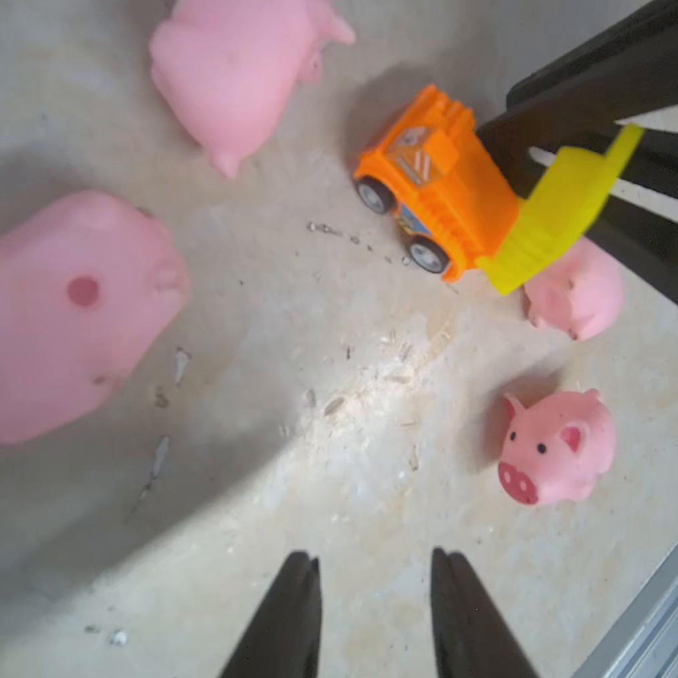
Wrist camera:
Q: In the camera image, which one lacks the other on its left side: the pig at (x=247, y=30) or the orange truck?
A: the pig
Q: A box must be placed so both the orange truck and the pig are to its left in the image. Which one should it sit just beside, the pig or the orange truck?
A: the orange truck
